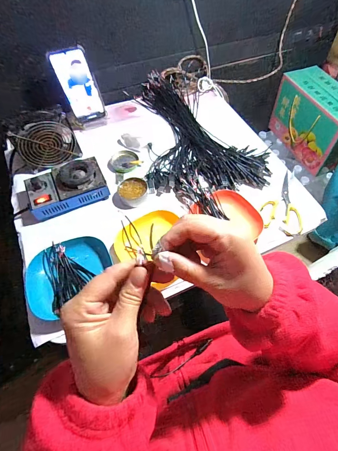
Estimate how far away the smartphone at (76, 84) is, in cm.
63.6
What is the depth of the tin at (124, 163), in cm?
64.3
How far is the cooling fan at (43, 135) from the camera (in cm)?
59.1
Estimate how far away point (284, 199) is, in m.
0.60
